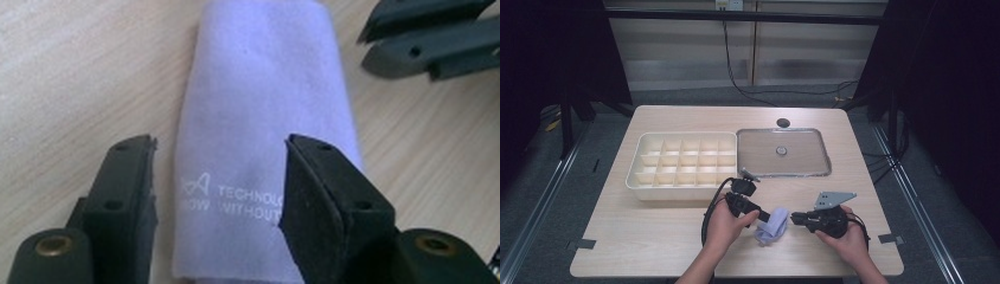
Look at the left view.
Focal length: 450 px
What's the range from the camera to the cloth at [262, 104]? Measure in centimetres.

13.4 cm

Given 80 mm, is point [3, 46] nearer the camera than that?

no

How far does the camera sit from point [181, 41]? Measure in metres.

0.147 m

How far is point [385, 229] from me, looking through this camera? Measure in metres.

0.074 m

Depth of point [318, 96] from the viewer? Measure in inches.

5.4 in

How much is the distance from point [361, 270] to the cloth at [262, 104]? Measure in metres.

0.069 m

